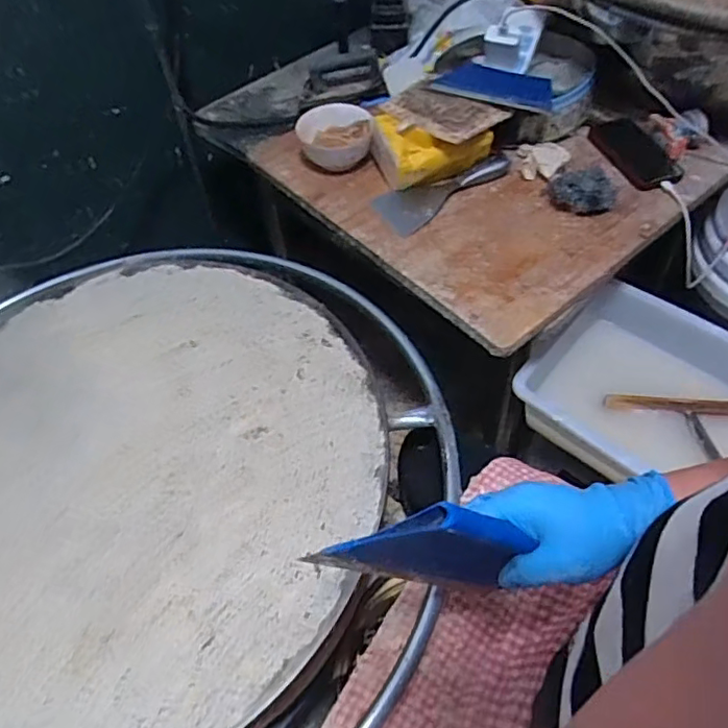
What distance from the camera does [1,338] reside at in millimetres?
757

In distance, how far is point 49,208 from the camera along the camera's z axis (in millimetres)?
1103

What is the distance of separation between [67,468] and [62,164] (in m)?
0.70

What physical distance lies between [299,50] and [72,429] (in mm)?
979

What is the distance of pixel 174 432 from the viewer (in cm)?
64.6

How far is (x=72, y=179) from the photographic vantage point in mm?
1109

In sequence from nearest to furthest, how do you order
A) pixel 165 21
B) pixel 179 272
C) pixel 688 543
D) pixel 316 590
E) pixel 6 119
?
pixel 688 543, pixel 316 590, pixel 179 272, pixel 6 119, pixel 165 21

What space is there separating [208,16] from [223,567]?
43.46 inches

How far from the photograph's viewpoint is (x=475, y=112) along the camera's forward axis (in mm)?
846

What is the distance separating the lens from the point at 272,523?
576 millimetres

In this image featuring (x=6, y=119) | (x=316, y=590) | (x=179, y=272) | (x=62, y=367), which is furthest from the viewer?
(x=6, y=119)

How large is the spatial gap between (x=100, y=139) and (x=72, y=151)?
0.06 m

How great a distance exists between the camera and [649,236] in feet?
2.63

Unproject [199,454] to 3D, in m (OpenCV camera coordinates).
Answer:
(-0.170, 0.093, 0.628)

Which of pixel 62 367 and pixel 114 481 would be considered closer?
pixel 114 481

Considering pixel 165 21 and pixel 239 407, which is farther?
pixel 165 21

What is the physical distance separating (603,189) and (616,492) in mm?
542

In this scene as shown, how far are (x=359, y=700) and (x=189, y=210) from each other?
0.99 m

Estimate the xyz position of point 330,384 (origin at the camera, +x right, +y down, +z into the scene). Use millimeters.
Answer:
(-37, 22, 665)

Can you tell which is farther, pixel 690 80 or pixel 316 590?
pixel 690 80

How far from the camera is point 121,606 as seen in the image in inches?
21.32

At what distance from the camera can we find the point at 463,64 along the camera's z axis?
1.00 meters

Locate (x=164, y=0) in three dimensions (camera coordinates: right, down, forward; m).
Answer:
(-0.360, -0.655, 1.066)
